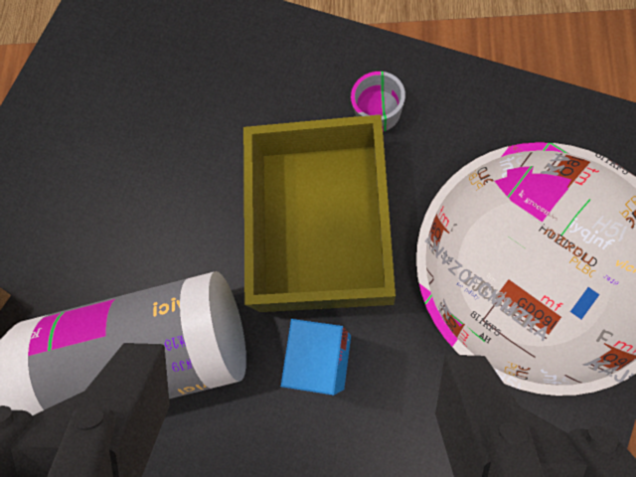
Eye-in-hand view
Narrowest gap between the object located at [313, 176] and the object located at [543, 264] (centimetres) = 1.3
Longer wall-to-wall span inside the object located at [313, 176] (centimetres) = 9.3
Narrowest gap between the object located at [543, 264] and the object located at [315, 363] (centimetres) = 4.3
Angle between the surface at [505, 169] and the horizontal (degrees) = 56
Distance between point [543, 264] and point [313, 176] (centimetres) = 14.4
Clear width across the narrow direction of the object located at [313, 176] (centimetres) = 7.0
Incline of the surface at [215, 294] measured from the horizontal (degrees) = 90
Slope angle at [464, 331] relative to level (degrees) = 49
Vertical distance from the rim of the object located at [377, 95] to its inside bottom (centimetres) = 1.7
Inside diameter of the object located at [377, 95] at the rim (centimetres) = 2.8
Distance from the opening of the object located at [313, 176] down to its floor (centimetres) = 3.3
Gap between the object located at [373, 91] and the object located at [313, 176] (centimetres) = 0.5
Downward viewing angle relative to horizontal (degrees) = 75
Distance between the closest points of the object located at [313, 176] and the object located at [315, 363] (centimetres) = 1.2
